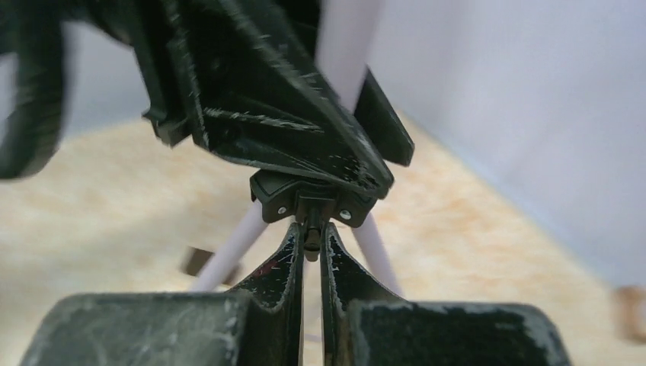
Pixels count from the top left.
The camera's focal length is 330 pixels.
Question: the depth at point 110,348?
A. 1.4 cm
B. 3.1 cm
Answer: B.

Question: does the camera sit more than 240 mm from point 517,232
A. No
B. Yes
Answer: B.

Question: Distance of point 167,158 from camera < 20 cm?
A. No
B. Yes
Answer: A.

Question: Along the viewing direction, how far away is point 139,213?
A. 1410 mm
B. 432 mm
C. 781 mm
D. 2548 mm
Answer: B.

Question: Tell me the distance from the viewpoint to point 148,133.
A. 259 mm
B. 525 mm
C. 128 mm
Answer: B.

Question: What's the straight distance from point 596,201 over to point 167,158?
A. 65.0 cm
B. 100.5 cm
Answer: A.

